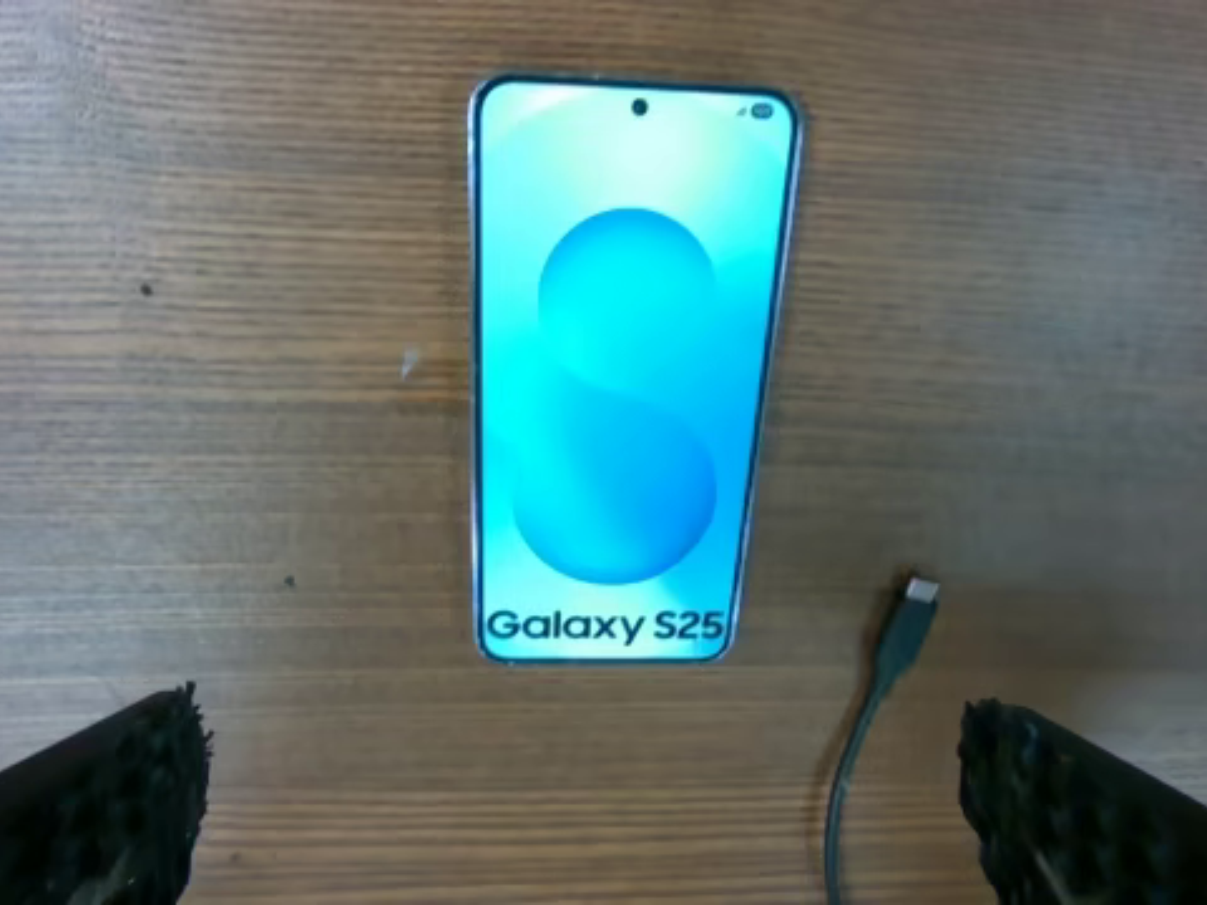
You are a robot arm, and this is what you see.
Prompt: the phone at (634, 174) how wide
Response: Maybe 70 millimetres.

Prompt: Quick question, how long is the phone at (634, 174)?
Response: My estimate is 146 millimetres.

